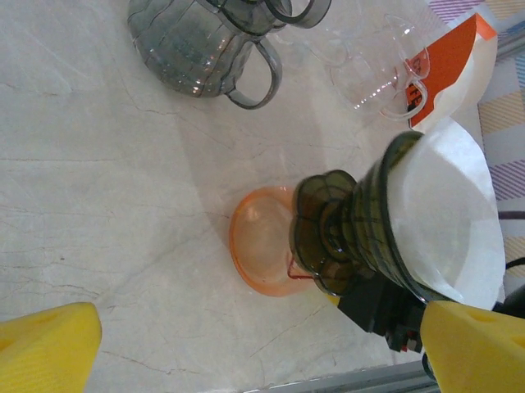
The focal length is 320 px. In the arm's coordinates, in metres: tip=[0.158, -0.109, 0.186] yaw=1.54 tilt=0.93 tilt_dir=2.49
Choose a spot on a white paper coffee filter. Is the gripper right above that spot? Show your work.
White paper coffee filter: at (441, 198)
Where the gripper would land: (108, 298)
Error right in the picture ≈ 0.134 m
Error up in the picture ≈ 0.056 m
Picture right, in the arm's axes = (cos(yaw), sin(yaw)) = (cos(1.54), sin(1.54)) = (0.031, 1.000)
Picture up, in the arm's axes = (-sin(yaw), cos(yaw)) = (-1.000, 0.031)
Move = error right × picture right + error up × picture up = 0.134 × (0.031, 1.000) + 0.056 × (-1.000, 0.031) = (-0.052, 0.136) m
New position = tip + move = (0.158, -0.109) + (-0.052, 0.136) = (0.106, 0.027) m
Distance to move = √((-0.052)² + 0.136²) = 0.146 m
Lined up (within 0.02 m)? 0.146 ≥ 0.02, so no
